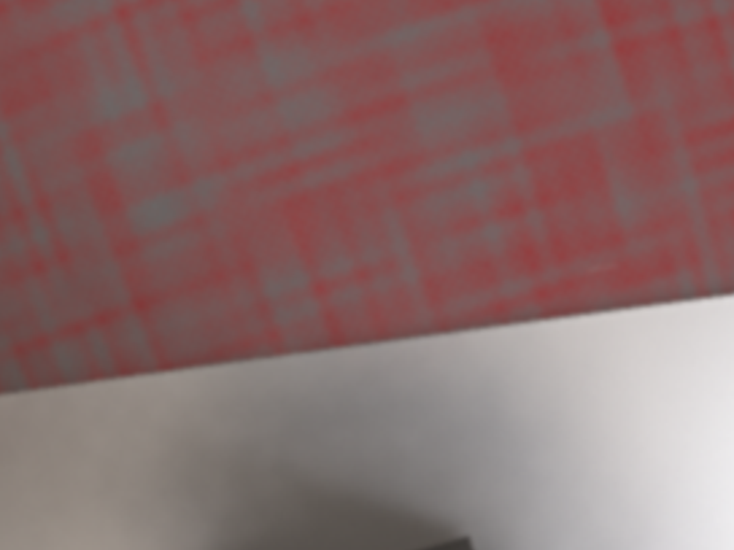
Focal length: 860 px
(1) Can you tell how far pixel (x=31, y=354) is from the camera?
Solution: approximately 12.0 cm
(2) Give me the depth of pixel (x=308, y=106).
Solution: approximately 11.4 cm
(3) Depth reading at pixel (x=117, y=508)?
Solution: approximately 12.3 cm
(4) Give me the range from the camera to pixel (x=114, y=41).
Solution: approximately 11.2 cm
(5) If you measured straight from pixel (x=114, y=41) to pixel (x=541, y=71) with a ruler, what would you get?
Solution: approximately 5.8 cm
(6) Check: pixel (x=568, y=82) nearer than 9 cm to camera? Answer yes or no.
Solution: no
